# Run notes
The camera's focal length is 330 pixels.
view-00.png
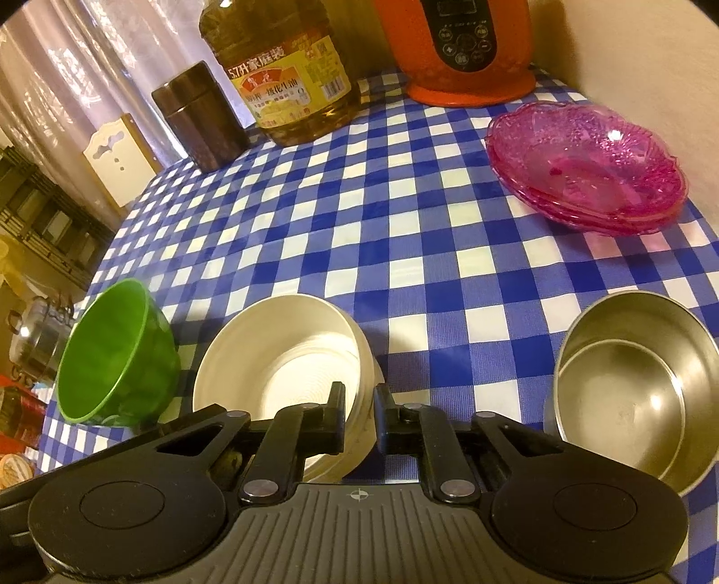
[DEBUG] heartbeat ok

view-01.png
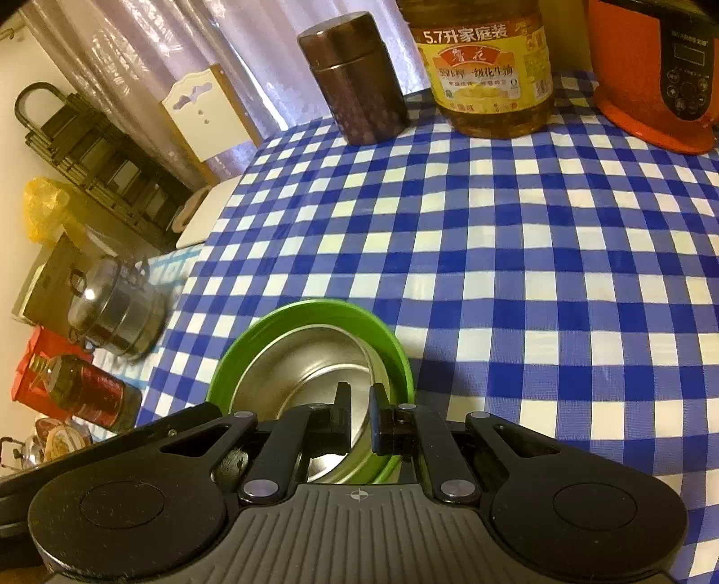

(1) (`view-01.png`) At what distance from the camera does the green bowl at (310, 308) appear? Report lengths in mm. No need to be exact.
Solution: roughly 214mm
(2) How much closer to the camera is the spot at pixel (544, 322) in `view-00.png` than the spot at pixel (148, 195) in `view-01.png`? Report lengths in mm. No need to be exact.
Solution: 1576mm
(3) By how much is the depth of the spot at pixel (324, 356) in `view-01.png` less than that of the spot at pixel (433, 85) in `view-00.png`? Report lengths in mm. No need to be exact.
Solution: 154mm
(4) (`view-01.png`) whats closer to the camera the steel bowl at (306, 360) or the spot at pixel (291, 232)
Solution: the steel bowl at (306, 360)
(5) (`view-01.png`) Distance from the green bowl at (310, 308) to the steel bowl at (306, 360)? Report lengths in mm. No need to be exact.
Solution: roughly 36mm
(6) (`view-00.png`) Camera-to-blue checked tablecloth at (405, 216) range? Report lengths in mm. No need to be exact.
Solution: roughly 298mm
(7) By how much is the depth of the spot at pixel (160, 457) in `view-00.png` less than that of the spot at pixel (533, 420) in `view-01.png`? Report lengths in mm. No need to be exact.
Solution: 146mm
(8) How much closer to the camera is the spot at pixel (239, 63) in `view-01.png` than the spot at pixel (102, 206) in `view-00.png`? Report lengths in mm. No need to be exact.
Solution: 516mm
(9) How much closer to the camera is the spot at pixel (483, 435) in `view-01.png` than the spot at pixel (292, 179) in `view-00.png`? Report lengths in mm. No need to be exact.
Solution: 326mm
